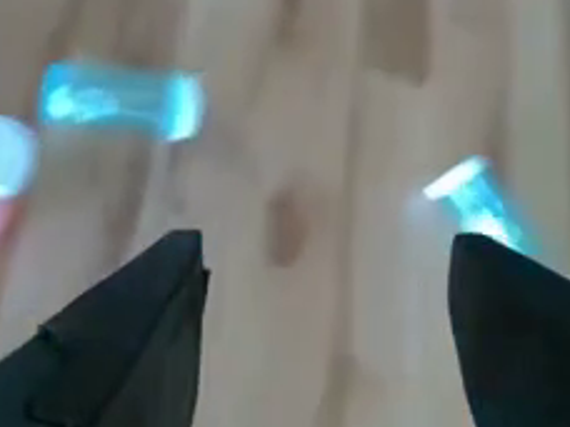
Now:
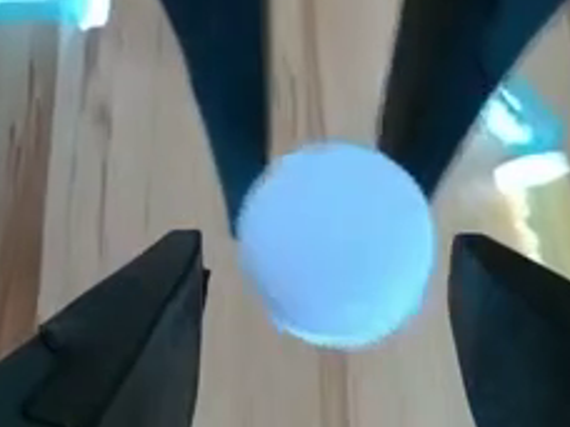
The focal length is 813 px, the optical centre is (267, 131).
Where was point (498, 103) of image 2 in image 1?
[501, 238]
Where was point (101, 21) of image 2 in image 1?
[186, 134]
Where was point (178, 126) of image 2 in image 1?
[236, 223]
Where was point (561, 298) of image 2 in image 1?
on the gripper
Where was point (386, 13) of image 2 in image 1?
[417, 153]
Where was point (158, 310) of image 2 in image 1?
on the gripper
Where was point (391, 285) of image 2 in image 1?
moved
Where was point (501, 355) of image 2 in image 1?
on the gripper
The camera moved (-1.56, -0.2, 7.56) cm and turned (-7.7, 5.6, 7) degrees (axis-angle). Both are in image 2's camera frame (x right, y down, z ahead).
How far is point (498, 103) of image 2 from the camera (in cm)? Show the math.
Match in image 1: (501, 238)
Lens distortion: small
Without the rotation = (501, 238) rotated by (7.7, -5.6, -7) degrees = (420, 104)
Disparity in x = 420 - 498 = -78 px
Pixels from centre = 420 - 267 = 153 px
Depth = (focal length * move right - pixels from centre * move ahead) / disparity = (813 * (-1.56) - 153 * 7.56) / (-78) = (-1268.28 - 1156.68) / (-78) = -2424.96 / (-78) = 31.1 cm
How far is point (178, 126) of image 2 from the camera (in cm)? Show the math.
Match in image 1: (236, 223)
Lens distortion: small
Without the rotation = (236, 223) rotated by (7.7, -5.6, -7) degrees = (161, 122)
Disparity in x = 161 - 178 = -17 px
Pixels from centre = 161 - 267 = -106 px
Depth = (focal length * move right - pixels from centre * move ahead) / disparity = (813 * (-1.56) - (-106) * 7.56) / (-17) = (-1268.28 - (-801.36)) / (-17) = -466.92 / (-17) = 27.5 cm
